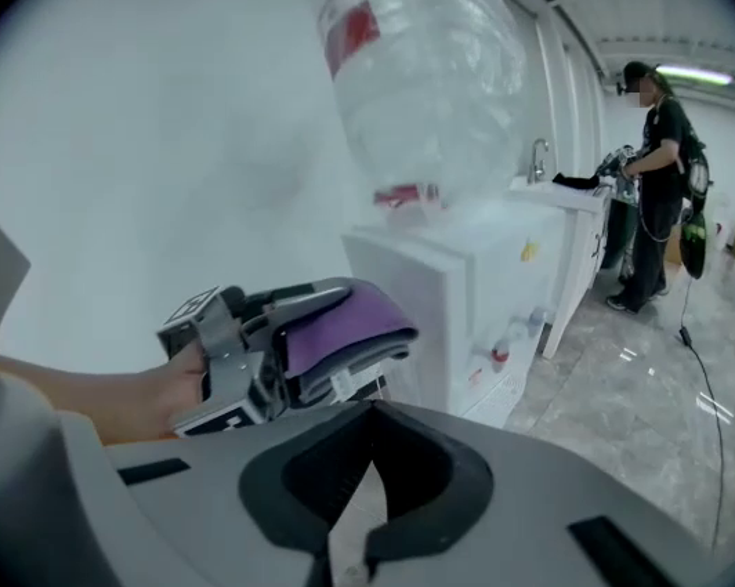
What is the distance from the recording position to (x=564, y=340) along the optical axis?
0.881 metres

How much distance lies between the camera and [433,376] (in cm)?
27.3

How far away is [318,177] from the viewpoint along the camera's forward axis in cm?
54.7

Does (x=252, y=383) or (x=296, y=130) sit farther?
(x=296, y=130)

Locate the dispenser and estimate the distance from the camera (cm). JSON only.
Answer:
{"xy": [469, 301], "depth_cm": 19.0}

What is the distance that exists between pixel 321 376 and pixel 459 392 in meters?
0.219

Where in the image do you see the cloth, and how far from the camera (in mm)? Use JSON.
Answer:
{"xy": [346, 322], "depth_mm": 173}

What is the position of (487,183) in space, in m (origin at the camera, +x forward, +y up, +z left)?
(0.228, 0.144, -0.153)

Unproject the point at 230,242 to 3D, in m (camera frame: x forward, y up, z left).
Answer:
(0.507, 0.139, 0.375)

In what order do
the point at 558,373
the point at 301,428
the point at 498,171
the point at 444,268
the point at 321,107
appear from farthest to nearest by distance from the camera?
the point at 558,373 > the point at 321,107 > the point at 498,171 > the point at 444,268 > the point at 301,428

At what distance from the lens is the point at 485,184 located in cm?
22.9

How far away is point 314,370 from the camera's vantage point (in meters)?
0.147

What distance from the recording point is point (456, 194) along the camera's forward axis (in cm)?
23.1

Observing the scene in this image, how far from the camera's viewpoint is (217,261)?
0.508 m

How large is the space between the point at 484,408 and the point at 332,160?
751mm

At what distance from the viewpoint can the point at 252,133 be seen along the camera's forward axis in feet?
1.403

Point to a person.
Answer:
(652,177)

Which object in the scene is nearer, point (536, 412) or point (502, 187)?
point (502, 187)

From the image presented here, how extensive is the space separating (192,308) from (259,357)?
0.291ft

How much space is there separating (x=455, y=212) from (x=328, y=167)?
0.456 metres
